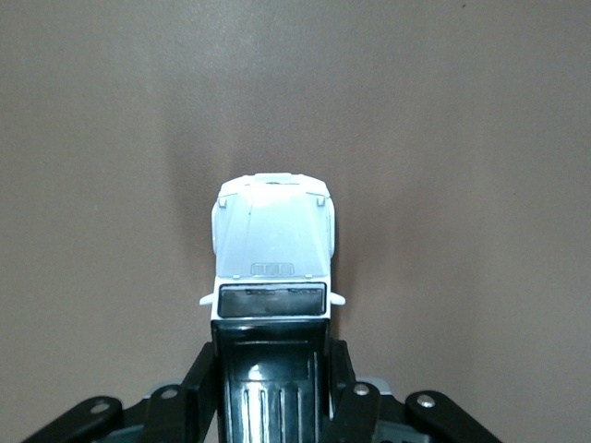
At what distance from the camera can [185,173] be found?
16.6cm

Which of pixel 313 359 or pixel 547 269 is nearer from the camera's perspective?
pixel 313 359

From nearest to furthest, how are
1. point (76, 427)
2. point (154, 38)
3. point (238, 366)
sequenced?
1. point (76, 427)
2. point (238, 366)
3. point (154, 38)

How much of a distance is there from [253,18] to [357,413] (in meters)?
0.158

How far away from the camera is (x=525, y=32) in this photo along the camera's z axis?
159mm

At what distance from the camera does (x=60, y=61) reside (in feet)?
0.516

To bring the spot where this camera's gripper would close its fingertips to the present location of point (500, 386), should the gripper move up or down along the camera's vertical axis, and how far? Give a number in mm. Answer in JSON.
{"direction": "down", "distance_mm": 23}

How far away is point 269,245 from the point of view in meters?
0.138

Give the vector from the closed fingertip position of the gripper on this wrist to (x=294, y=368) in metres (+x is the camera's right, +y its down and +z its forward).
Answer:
(0.009, -0.011, -0.036)

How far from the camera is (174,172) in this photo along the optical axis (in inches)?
6.53

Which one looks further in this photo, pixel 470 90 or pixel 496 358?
pixel 496 358

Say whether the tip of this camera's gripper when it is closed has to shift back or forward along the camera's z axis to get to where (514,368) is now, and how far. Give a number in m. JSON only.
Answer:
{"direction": "forward", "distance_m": 0.021}

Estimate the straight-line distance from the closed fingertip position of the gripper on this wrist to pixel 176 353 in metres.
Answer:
0.054

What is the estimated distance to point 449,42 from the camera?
6.25 inches

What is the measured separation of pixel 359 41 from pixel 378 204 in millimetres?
74

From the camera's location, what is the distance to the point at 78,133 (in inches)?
6.39

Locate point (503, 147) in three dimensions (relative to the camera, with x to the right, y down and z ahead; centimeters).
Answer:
(9.6, -3.7, 16.7)

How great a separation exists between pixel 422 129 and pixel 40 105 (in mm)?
174

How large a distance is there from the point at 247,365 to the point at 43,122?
0.141m

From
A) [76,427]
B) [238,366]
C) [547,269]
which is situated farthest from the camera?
[547,269]

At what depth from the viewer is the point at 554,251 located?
0.576 feet

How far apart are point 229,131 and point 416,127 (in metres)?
0.086

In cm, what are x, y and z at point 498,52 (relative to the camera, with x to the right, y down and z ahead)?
(9.0, -7.8, 16.0)

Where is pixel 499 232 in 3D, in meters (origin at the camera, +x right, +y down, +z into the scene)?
(0.098, 0.003, 0.173)

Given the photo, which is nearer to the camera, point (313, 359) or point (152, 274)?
point (313, 359)

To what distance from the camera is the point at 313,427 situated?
12.9 centimetres

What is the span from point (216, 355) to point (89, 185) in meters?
0.102
